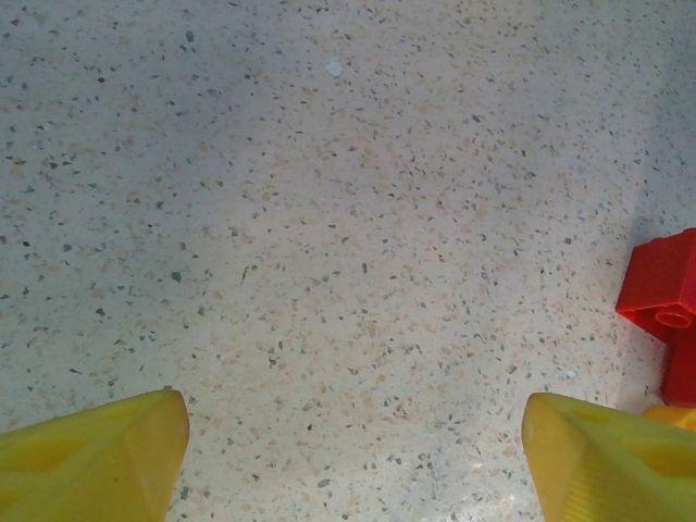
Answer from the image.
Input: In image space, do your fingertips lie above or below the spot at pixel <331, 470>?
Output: above
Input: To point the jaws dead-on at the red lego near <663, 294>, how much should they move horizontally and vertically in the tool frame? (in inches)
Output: right 5.3 and down 0.9
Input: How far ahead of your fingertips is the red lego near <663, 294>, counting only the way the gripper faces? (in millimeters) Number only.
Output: 90
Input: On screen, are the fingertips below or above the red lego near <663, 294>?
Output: below
